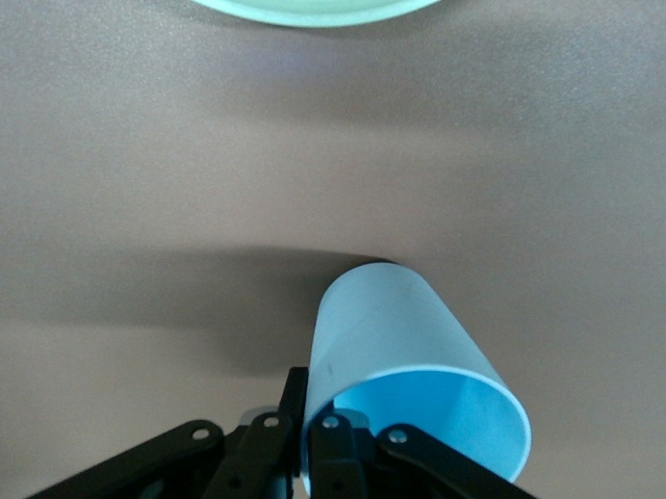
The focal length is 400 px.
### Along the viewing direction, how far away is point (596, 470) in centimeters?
It's 27.5 cm away.

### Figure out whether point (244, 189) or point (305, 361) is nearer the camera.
I'd say point (244, 189).

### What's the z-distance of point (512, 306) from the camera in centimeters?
It's 20.6 cm away.

